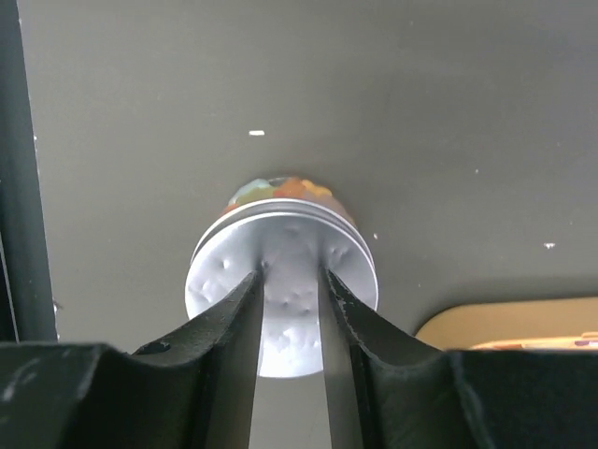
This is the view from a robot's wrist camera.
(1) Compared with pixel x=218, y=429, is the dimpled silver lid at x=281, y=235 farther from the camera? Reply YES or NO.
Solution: YES
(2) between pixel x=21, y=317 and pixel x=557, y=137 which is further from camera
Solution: pixel x=21, y=317
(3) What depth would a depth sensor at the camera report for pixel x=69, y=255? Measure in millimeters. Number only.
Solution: 219
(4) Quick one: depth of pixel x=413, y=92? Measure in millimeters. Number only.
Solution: 186
